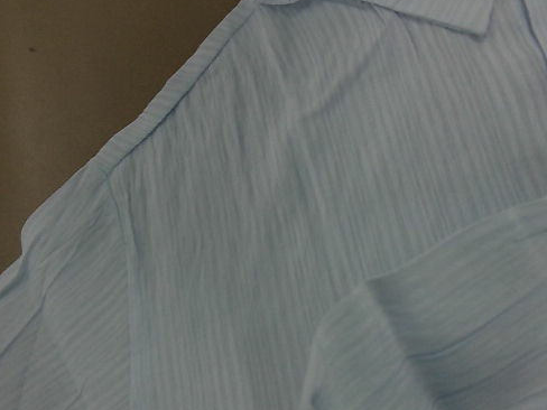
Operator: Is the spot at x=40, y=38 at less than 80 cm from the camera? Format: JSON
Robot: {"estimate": true}
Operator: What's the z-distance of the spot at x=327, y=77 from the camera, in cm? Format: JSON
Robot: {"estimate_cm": 27.0}
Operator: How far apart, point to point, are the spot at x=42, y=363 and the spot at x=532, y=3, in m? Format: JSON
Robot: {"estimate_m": 0.327}
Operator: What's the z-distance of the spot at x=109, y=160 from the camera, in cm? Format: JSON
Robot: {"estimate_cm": 31.2}
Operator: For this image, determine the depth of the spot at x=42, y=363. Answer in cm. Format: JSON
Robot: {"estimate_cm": 30.9}
